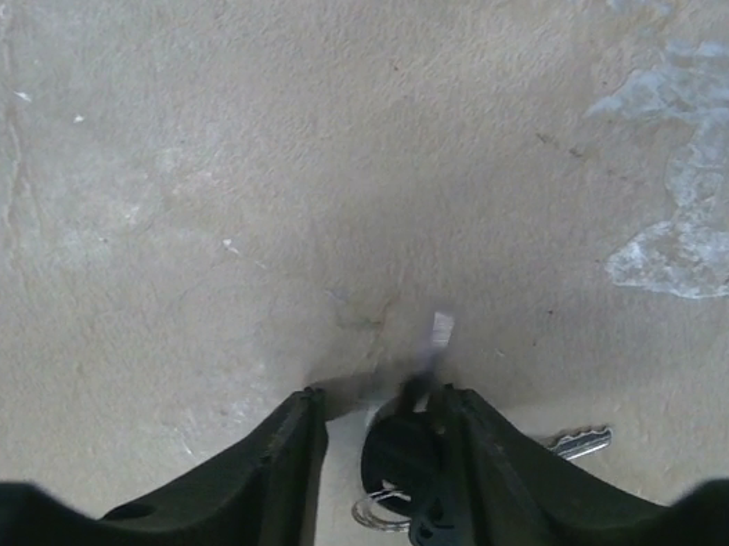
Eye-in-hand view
From where the picture was taken, the spot at (x=331, y=166) is about 13.5 cm away.
The spot at (x=190, y=444) has a depth from the camera of 15.8 cm.
The estimated depth of the spot at (x=477, y=11) from the camera is 12.4 cm.
Seen from the camera, the spot at (x=527, y=315) lies at a depth of 14.4 cm.
Seen from the camera, the spot at (x=677, y=7) lies at a depth of 12.2 cm.
